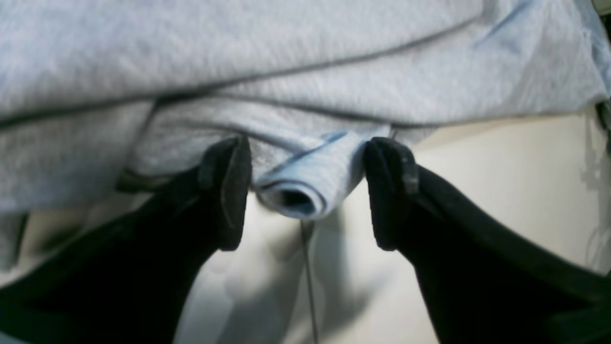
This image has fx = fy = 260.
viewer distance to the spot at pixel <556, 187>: 23.1 cm
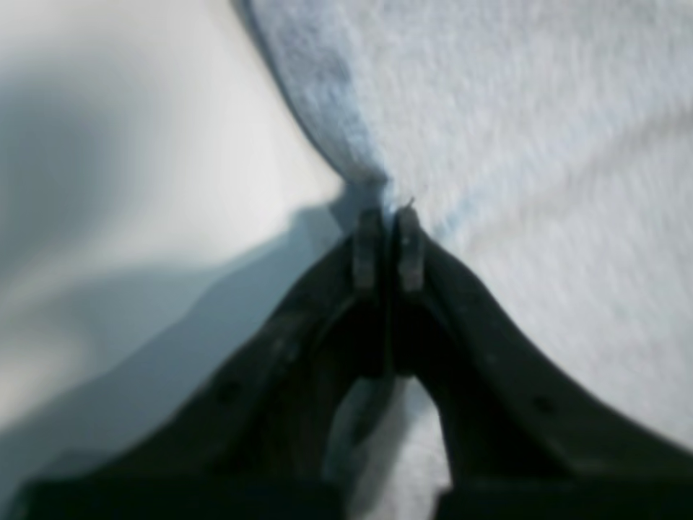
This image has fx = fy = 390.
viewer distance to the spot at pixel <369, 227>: 10.0 cm
